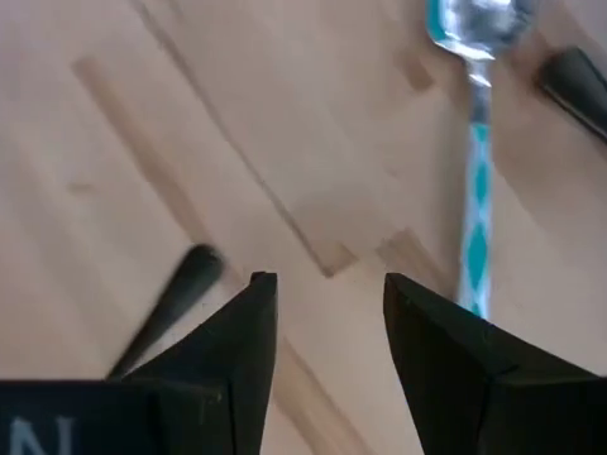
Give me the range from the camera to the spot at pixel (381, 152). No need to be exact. 7 inches
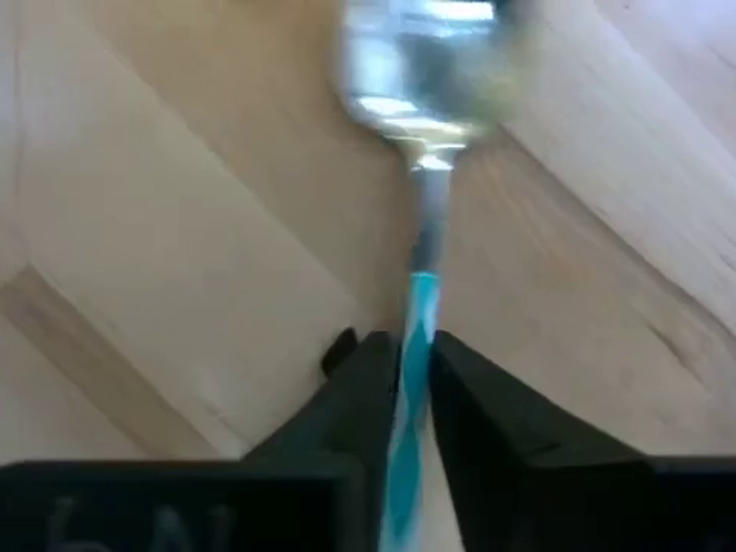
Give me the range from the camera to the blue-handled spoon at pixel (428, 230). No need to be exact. 4 inches
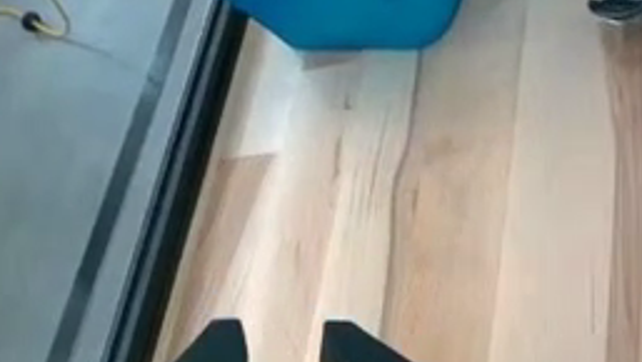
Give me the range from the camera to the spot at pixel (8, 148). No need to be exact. 89 inches
